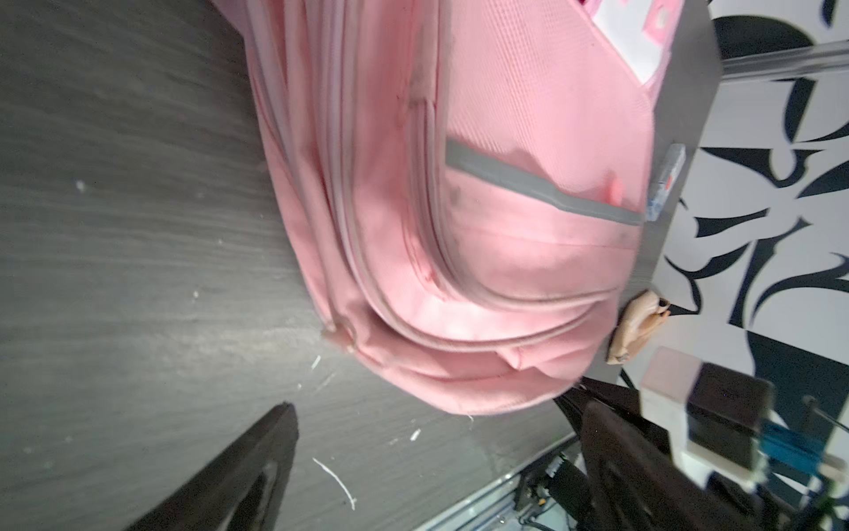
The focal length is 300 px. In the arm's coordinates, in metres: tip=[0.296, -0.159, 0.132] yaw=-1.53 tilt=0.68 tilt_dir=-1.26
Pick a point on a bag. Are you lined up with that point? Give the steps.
Bag: at (458, 124)
Where the gripper would land if lowered vertically: (311, 294)
Error right in the picture ≈ 0.049 m
Error up in the picture ≈ 0.088 m
Picture right, in the arm's axes = (cos(yaw), sin(yaw)) = (cos(-1.53), sin(-1.53)) = (0.041, -0.999)
Picture up, in the arm's axes = (-sin(yaw), cos(yaw)) = (0.999, 0.041)
Move = error right × picture right + error up × picture up = 0.049 × (0.041, -0.999) + 0.088 × (0.999, 0.041) = (0.090, -0.045) m
New position = tip + move = (0.296, -0.159) + (0.090, -0.045) = (0.386, -0.204) m
Distance to move = √(0.090² + (-0.045)²) = 0.101 m
Lined up (within 0.02 m)? 0.101 ≥ 0.02, so no
